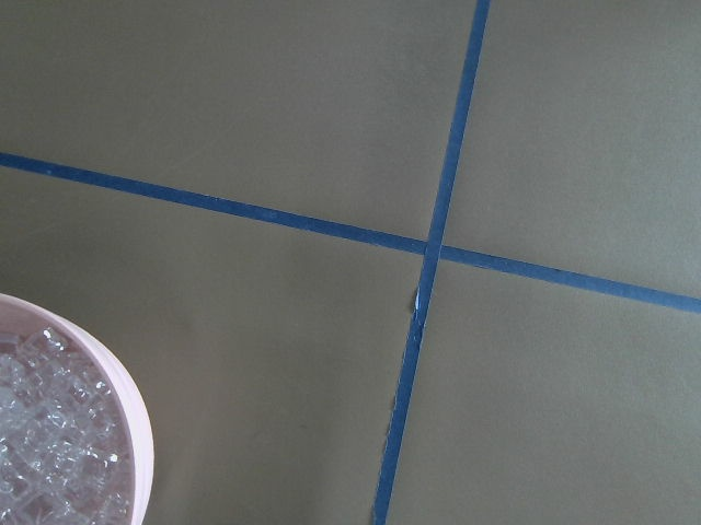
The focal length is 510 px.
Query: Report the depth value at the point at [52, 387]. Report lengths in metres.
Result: about 0.308m
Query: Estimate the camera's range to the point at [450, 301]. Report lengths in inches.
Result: about 14.1in
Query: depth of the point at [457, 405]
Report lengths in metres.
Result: about 0.348m
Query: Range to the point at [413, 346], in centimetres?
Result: about 35.5cm
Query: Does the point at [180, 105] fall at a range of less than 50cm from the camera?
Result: yep
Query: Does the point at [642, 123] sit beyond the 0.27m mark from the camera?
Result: yep
